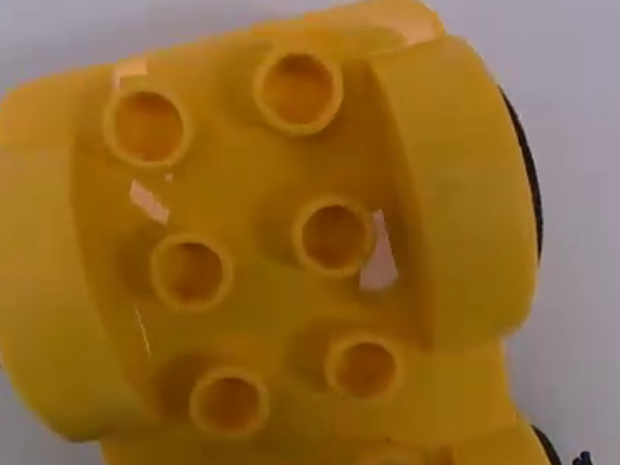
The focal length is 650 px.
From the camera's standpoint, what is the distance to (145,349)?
67 mm

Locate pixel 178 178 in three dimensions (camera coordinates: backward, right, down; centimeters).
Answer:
(-6.6, -1.3, -0.5)

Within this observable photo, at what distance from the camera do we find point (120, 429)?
0.066 metres

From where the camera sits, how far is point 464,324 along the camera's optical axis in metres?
0.065

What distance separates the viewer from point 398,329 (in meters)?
0.070

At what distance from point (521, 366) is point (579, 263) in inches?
0.73

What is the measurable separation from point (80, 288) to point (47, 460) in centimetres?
5.5

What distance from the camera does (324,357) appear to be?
0.069 meters

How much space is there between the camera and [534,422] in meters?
0.103

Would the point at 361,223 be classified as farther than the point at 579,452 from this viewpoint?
No

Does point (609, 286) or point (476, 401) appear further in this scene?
point (609, 286)

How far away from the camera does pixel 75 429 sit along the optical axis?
0.064 metres

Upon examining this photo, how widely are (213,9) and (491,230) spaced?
0.177 ft

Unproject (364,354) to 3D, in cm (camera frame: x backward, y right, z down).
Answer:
(-6.9, 0.6, 1.3)

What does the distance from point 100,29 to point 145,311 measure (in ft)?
0.153

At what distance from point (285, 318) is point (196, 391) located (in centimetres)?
1.2

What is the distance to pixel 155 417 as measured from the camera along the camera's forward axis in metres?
0.066

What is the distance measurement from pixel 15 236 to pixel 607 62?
84 millimetres

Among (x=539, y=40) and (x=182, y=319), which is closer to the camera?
(x=182, y=319)

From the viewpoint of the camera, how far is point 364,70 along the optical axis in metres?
0.066

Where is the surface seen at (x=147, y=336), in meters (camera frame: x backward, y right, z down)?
(-0.067, -0.017, 0.011)
